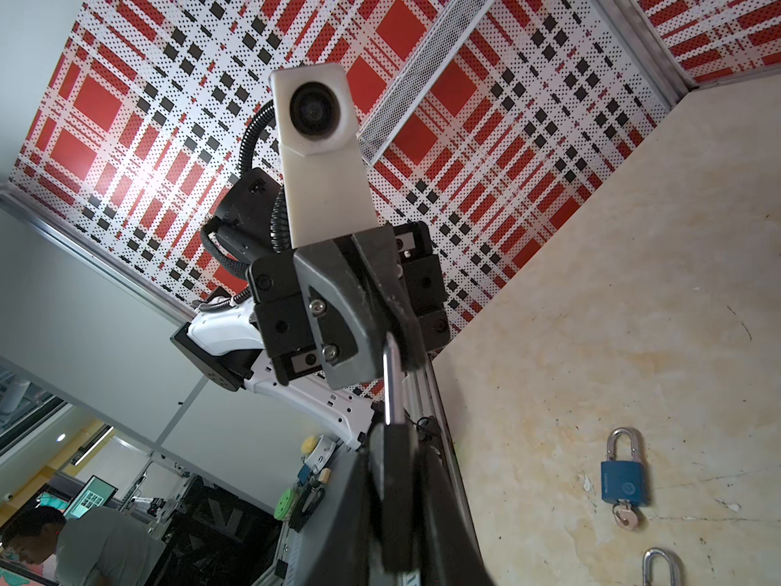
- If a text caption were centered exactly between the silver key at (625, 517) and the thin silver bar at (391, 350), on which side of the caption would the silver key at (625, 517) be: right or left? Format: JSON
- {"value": "right"}
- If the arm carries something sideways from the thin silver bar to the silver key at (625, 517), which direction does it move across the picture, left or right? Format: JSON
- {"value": "right"}
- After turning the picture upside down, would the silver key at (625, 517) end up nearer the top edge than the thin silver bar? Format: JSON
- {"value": "yes"}
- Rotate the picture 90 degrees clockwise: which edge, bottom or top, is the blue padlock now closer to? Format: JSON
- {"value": "bottom"}
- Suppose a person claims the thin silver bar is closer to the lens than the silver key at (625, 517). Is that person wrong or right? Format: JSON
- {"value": "right"}
